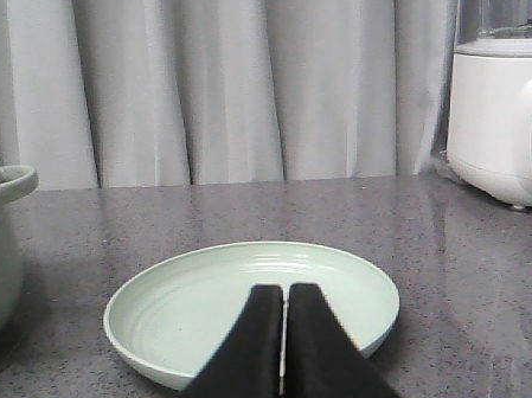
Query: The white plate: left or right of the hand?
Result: Left
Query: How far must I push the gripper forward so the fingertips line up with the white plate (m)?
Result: 0.249 m
